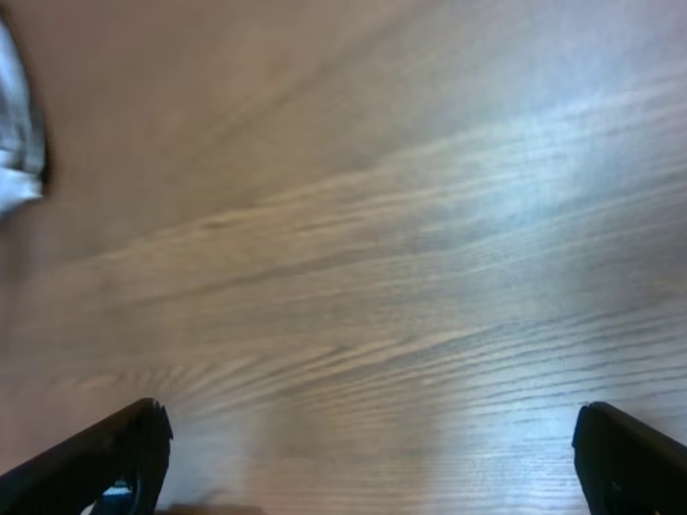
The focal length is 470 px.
Can you tell how far the spot at pixel x=415, y=389 is from the camera (centimeters)? Answer in JSON.
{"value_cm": 43.5}

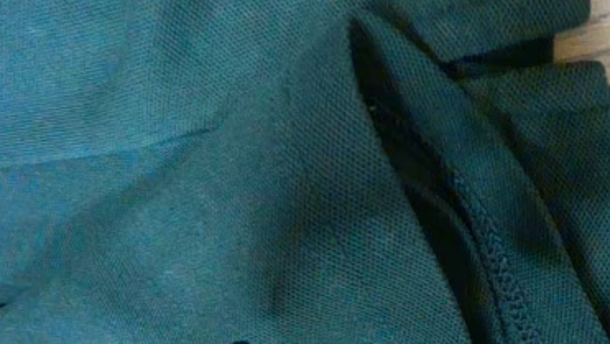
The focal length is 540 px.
Can you tell how far the spot at pixel x=183, y=336 is from the camera (centimeters)? Answer in JSON.
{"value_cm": 14.4}

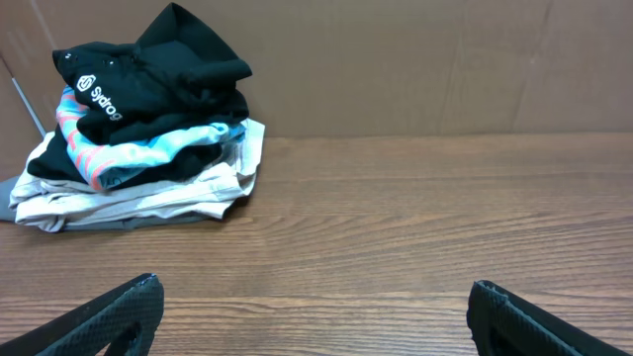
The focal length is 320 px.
Can you tell how far the spot at pixel x=106, y=311 is from the camera (centimeters)? Answer in JSON.
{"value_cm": 7.1}

